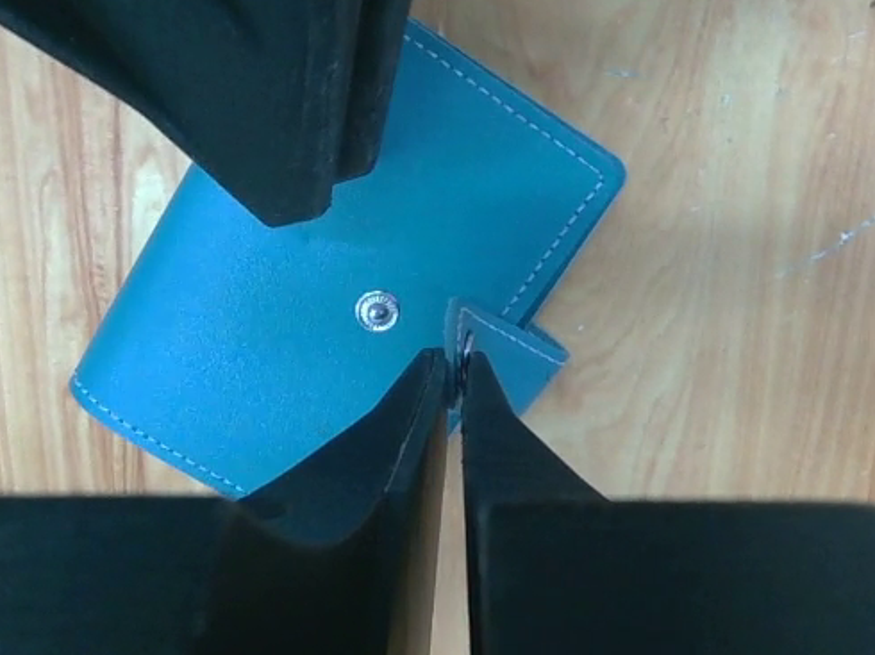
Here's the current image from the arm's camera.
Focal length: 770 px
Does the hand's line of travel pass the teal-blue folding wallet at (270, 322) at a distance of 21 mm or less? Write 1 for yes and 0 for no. 0
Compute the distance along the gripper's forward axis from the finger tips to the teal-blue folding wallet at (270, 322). It's 1.1 cm.
